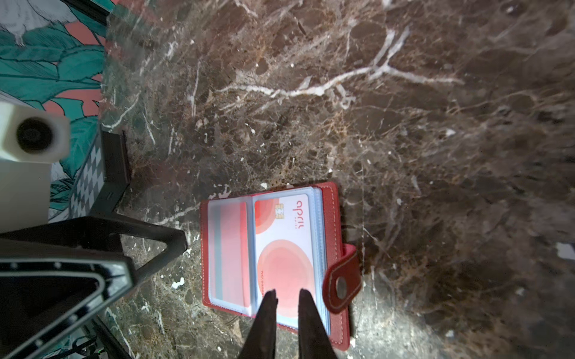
Q1. If the gripper's fingertips can go 5.4 centimeters, is the red card at [235, 247] close enough to reach in a straight line? True or false?
A1. False.

Q2. Would the white card at [284, 236] remain out of reach after the fingertips travel 12 centimeters straight toward it? True or false?
A2. False.

Q3. In comparison with the open card holder at [333, 214], is the red card at [235, 247] positioned left or right in the photo?
A3. Left.

Q4. After a forward step of 2 centimeters, would the gripper's fingertips sit beyond the open card holder at [333, 214]? True or false?
A4. False.

